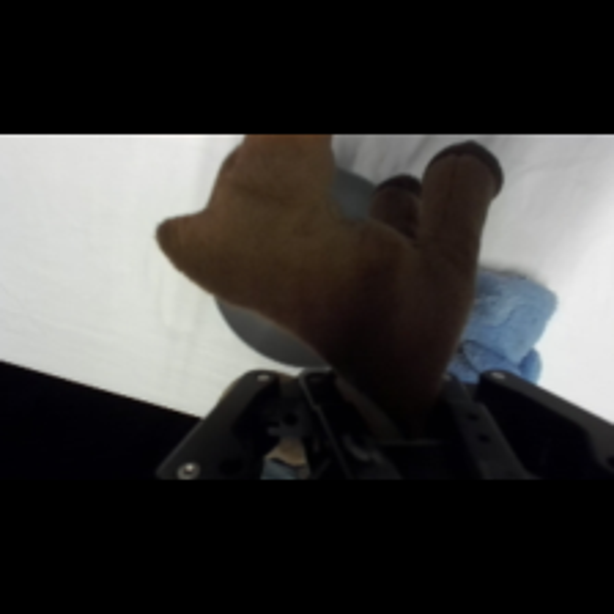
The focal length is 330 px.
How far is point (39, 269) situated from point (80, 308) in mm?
58

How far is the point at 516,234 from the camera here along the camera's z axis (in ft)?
1.017

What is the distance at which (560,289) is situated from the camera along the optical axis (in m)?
0.322

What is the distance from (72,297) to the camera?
376 mm

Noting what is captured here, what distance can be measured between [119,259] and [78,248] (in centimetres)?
4.6

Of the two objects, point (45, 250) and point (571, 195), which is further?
point (45, 250)

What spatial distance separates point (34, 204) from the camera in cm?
34.5

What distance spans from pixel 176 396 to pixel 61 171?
270 mm

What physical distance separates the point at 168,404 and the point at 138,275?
0.539 ft

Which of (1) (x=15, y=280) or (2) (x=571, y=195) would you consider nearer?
(2) (x=571, y=195)

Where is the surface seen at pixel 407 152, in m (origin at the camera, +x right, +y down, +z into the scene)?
(0.088, -0.142, 0.296)

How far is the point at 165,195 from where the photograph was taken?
32.9 cm

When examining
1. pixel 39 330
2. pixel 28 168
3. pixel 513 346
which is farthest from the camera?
pixel 39 330

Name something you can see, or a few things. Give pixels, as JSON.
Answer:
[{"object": "grey bowl", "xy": [253, 330]}, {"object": "deer", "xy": [344, 275]}]

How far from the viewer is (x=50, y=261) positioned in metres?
0.364

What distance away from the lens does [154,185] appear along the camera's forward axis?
0.326 meters

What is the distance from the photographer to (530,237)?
31.0 centimetres

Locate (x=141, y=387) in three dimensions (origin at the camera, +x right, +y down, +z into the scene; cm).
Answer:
(-20.6, 9.5, 40.8)
